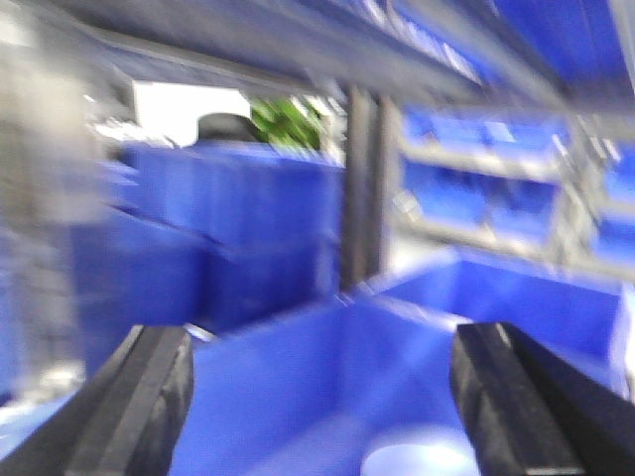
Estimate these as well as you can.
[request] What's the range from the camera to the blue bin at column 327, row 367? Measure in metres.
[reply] The camera is 0.664 metres from the blue bin at column 327, row 367.
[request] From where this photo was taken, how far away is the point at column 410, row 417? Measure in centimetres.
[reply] Somewhere near 62.8 centimetres.
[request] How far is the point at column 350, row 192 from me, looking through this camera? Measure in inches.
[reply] Close to 35.9 inches.
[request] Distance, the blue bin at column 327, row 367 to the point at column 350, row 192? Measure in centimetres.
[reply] Best guess: 35.5 centimetres.
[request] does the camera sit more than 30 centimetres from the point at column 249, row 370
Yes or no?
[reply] yes
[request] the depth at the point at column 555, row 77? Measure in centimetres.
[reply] I'd estimate 82.4 centimetres.
